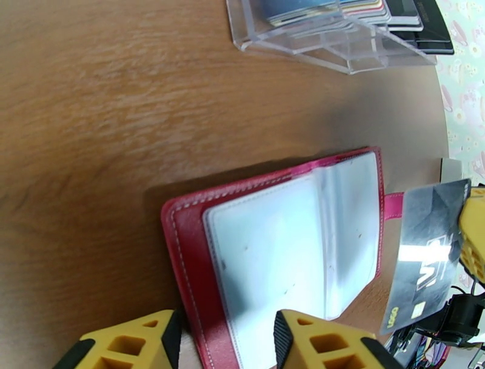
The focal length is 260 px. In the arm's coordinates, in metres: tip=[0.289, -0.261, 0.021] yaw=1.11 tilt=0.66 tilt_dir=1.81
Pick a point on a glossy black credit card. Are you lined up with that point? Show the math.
Glossy black credit card: at (427, 255)
Where the gripper would land if lowered vertically: (229, 310)
Offset right in the picture ≈ 0.088 m
Offset up in the picture ≈ 0.016 m
Picture right, in the arm's axes = (cos(yaw), sin(yaw)) = (cos(1.11), sin(1.11)) = (0.445, 0.896)
Picture up, in the arm's axes = (-sin(yaw), cos(yaw)) = (-0.896, 0.445)
Move = offset right × picture right + offset up × picture up = 0.088 × (0.445, 0.896) + 0.016 × (-0.896, 0.445) = (0.025, 0.086) m
New position = tip + move = (0.289, -0.261) + (0.025, 0.086) = (0.314, -0.175) m
Distance to move = √(0.025² + 0.086²) = 0.090 m
Lined up (within 0.02 m)? 0.090 ≥ 0.02, so no
